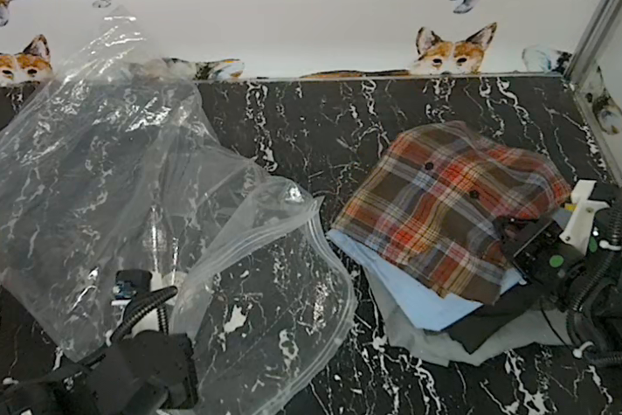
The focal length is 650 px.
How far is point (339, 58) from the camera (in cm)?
126.0
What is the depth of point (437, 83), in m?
1.24
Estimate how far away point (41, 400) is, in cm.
54.7
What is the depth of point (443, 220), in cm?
86.8
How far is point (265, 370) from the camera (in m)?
0.89
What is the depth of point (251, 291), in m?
0.97
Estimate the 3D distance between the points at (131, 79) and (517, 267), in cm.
78.6
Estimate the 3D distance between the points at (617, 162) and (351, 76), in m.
0.50
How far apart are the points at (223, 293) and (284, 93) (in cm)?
43.1
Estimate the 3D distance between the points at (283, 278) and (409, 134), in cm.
28.7
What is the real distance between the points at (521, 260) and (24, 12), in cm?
87.8
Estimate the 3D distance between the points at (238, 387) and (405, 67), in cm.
70.5
